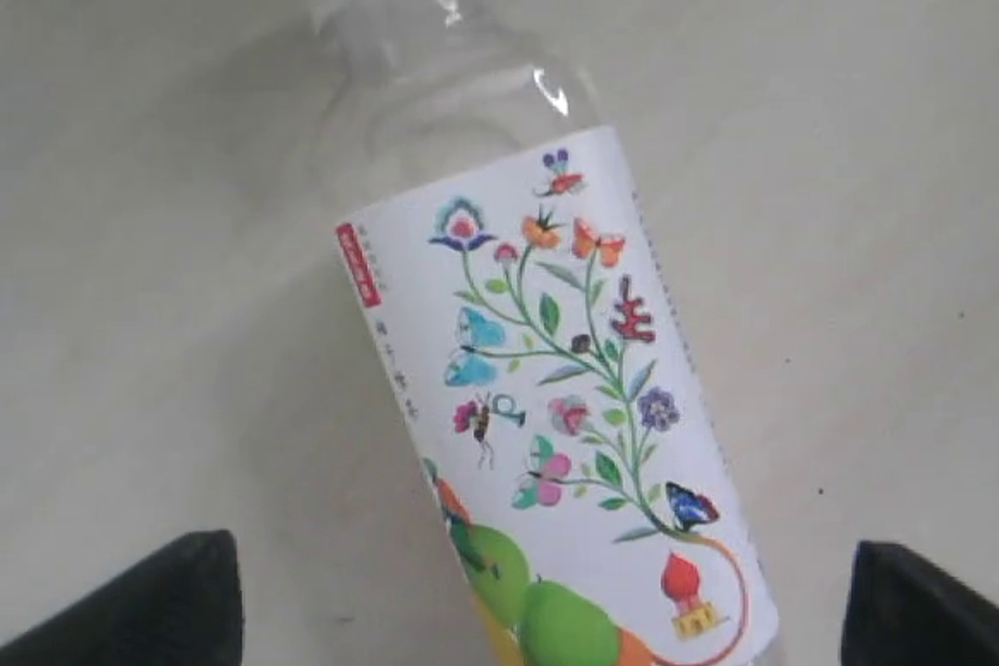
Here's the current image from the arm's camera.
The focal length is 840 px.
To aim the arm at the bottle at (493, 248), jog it 1.1 cm left and 4.1 cm up.
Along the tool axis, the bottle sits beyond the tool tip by 4.4 cm.
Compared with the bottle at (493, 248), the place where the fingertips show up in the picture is lower.
